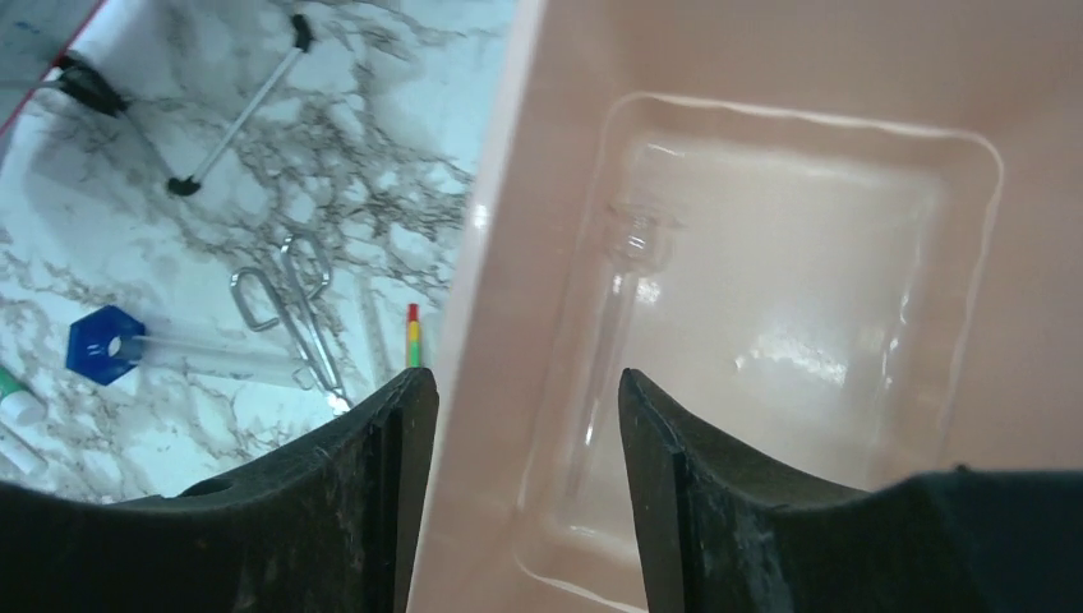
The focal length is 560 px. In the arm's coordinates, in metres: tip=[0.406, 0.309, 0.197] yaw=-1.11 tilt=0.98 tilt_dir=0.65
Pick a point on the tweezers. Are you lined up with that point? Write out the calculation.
Tweezers: at (304, 307)
Going straight down, the gripper lands at: (617, 366)
Error right in the image ≈ -0.213 m
Error up in the image ≈ 0.040 m
Image right, in the arm's axes = (cos(yaw), sin(yaw)) = (cos(-1.11), sin(-1.11)) = (0.445, -0.896)
Image up, in the arm's axes = (-sin(yaw), cos(yaw)) = (0.896, 0.445)
Move = error right × image right + error up × image up = -0.213 × (0.445, -0.896) + 0.040 × (0.896, 0.445) = (-0.059, 0.209) m
New position = tip + move = (0.406, 0.309) + (-0.059, 0.209) = (0.347, 0.518) m
Distance to move = √((-0.059)² + 0.209²) = 0.217 m
Lined up (within 0.02 m)? 0.217 ≥ 0.02, so no
